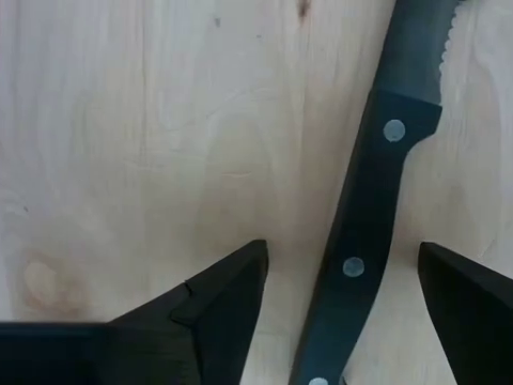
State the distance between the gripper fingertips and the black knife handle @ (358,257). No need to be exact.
1cm from the fingertips.
